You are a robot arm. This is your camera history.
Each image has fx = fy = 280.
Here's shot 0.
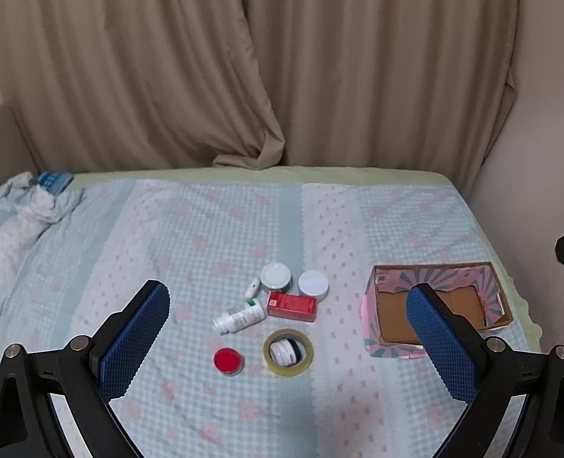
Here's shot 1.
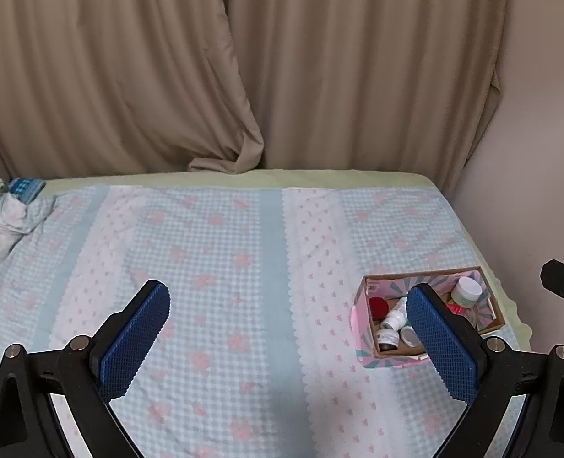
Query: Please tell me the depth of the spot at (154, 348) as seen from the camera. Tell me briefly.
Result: Depth: 49.9 centimeters.
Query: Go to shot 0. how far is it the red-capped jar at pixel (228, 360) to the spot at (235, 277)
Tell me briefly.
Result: 22.0 centimeters or so.
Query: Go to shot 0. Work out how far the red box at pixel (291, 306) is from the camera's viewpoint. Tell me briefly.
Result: Maybe 56.7 centimeters.
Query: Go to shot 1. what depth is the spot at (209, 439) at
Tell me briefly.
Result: Roughly 38.1 centimeters from the viewpoint.
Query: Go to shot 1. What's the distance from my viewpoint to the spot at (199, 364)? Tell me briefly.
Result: Estimated at 49.0 centimeters.
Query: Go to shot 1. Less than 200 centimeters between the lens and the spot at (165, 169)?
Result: Yes.
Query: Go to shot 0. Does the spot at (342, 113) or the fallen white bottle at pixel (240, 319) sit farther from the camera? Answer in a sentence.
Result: The spot at (342, 113) lies farther out.
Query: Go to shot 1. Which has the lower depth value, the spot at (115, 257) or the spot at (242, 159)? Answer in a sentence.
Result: It's the spot at (115, 257).
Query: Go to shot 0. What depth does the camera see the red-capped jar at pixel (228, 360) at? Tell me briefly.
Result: Somewhere near 48.3 centimeters.
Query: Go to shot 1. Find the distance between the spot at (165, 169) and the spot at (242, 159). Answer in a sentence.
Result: I'd say 32.7 centimeters.
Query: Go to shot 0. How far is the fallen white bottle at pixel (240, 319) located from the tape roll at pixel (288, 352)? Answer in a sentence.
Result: I'd say 12.2 centimeters.
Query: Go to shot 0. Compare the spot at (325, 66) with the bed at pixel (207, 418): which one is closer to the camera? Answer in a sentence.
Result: That would be the bed at pixel (207, 418).
